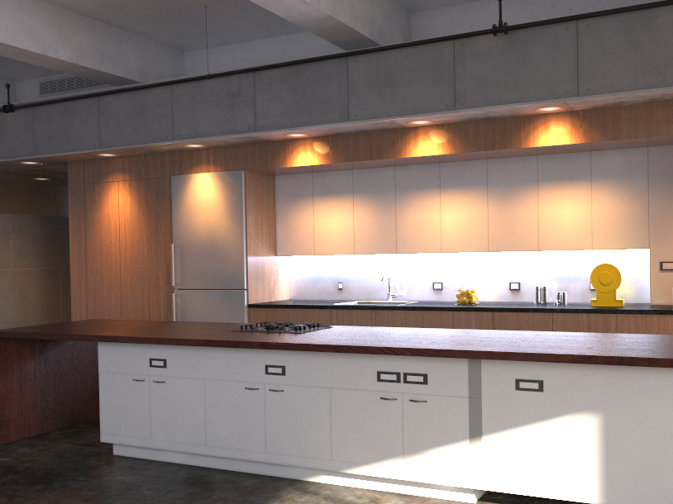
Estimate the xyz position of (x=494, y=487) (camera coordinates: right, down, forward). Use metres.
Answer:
(0.94, 1.40, 4.28)

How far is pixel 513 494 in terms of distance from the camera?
14.9 ft

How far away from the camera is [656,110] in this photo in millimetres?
5793

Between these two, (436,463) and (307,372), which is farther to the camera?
(307,372)

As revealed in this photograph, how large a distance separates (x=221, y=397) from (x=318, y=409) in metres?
0.80

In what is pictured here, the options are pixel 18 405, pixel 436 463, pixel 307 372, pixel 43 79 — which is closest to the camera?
pixel 436 463

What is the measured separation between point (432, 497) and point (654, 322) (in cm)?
253

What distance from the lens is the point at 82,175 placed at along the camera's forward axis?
347 inches

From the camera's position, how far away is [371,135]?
7.01 m

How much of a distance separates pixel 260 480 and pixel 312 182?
148 inches

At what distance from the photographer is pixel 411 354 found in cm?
441

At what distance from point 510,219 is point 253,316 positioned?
9.22 feet

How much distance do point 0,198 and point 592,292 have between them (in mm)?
7359

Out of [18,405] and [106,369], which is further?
[18,405]

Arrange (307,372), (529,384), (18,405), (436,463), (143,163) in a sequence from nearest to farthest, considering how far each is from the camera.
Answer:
(529,384) < (436,463) < (307,372) < (18,405) < (143,163)

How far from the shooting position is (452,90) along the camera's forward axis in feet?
20.0

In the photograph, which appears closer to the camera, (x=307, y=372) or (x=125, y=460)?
(x=307, y=372)

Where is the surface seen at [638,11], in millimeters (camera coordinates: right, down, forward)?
(2255, -1800, 5403)

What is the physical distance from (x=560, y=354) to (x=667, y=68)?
262 cm

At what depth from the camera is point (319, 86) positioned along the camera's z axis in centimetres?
671

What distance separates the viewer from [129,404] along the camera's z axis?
565 centimetres

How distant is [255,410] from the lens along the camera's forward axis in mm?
5095

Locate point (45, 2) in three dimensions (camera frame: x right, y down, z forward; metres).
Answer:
(-2.73, -2.35, 7.06)
